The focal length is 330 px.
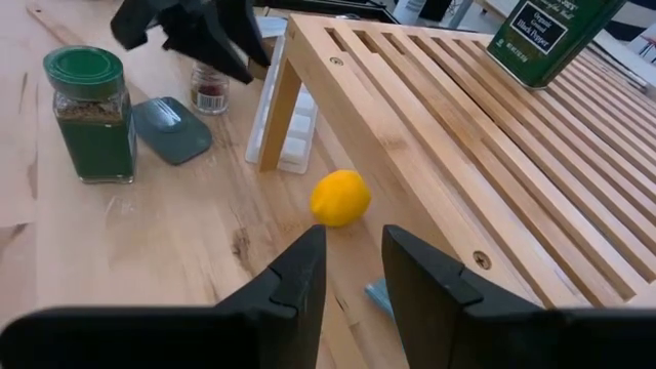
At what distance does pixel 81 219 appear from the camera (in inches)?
10.55

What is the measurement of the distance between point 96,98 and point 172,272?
13.9cm

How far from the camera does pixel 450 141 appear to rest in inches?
7.67

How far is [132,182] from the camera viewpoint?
0.302m

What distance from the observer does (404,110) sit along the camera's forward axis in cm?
19.7

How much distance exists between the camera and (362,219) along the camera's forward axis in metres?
0.356

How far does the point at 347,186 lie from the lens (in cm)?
31.5

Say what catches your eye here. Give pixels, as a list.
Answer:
- small clear jar (210, 89)

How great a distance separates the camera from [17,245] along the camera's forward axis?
24.3cm

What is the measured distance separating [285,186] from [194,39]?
160 mm

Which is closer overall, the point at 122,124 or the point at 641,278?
the point at 641,278

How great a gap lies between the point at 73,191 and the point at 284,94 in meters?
0.197

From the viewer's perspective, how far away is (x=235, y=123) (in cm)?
38.9

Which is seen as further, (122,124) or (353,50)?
(122,124)

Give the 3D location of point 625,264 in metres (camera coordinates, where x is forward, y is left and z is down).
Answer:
(0.169, -0.154, 0.042)

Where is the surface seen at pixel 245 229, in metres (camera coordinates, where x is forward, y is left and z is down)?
(0.308, 0.075, 0.043)

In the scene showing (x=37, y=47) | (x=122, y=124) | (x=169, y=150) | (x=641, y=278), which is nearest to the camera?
(x=641, y=278)

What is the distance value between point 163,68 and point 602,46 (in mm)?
1237
